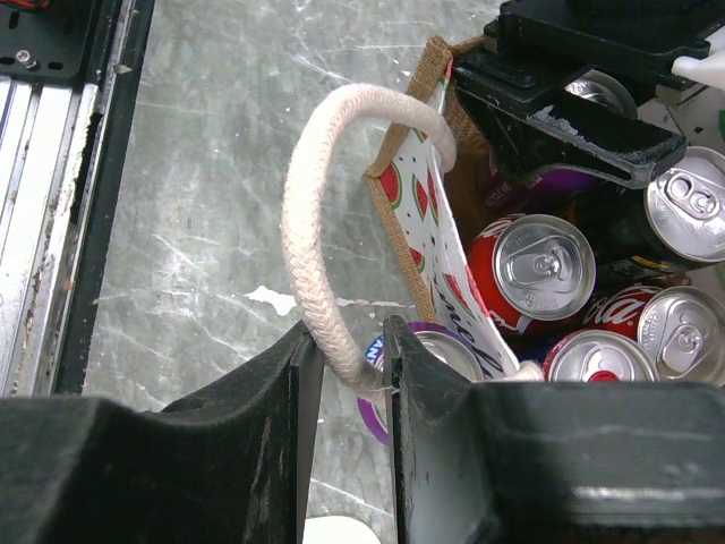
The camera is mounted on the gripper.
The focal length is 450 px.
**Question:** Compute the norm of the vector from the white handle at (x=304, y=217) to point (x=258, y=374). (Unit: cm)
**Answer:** 4.2 cm

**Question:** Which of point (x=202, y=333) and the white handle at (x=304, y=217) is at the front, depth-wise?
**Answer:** the white handle at (x=304, y=217)

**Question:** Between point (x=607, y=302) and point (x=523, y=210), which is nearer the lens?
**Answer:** point (x=607, y=302)

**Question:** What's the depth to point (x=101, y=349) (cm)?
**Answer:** 30.5 cm

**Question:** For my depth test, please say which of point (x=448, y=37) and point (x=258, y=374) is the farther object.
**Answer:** point (x=448, y=37)

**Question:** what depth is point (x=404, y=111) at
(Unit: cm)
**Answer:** 15.8 cm

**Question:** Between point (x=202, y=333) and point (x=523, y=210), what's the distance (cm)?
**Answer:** 23.2 cm

